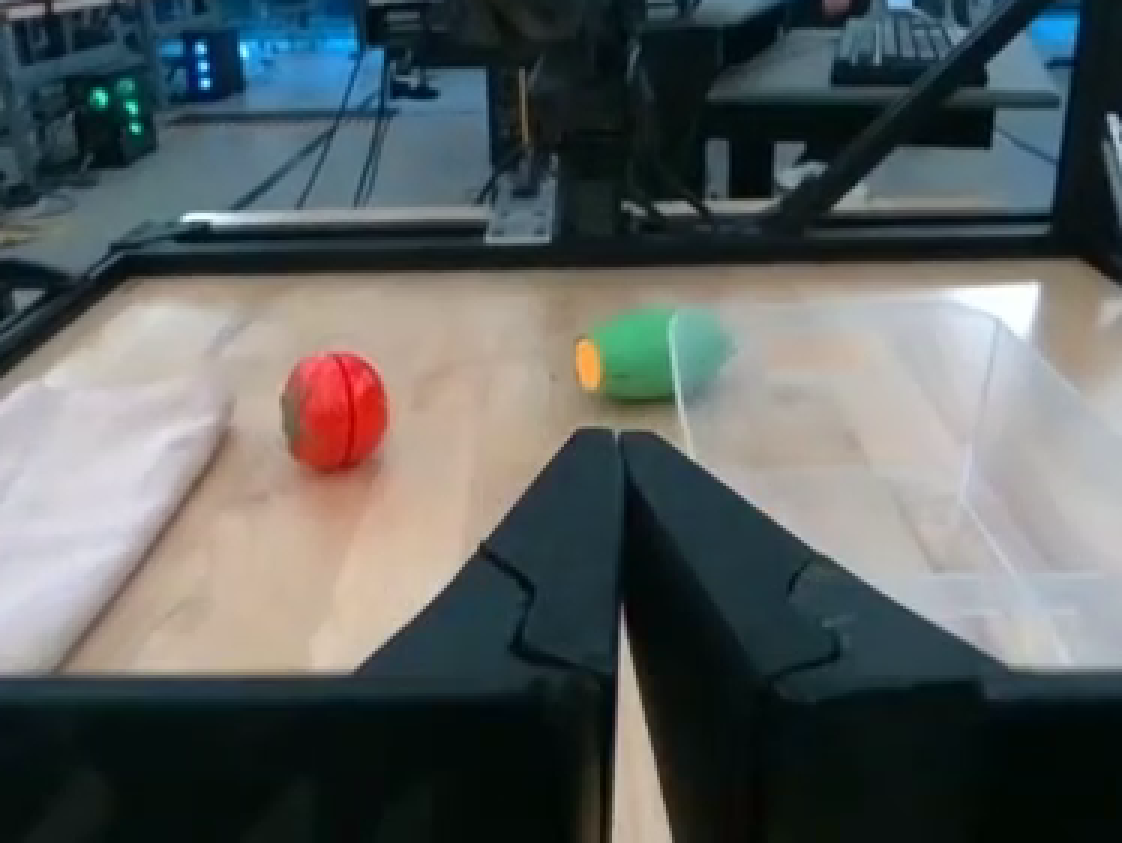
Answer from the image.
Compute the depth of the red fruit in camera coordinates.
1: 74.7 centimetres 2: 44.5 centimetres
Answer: 2: 44.5 centimetres
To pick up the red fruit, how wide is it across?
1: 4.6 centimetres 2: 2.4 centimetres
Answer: 1: 4.6 centimetres
